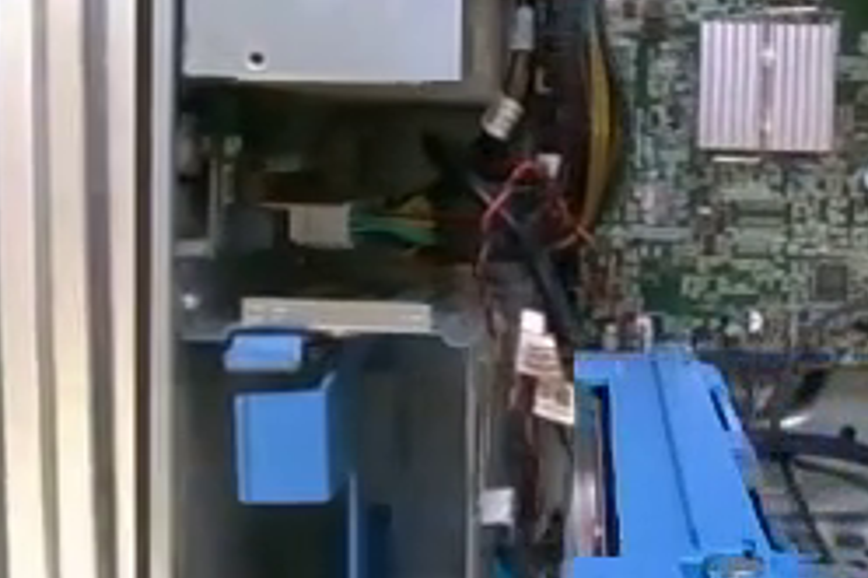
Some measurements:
Query: Edge to edge, how wide is the square silver chip? (Unit: cm) Format: JSON
Result: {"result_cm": 4.3}
Query: Tell me the distance between the camera and the square silver chip. (Unit: cm) Format: JSON
Result: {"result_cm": 44.8}
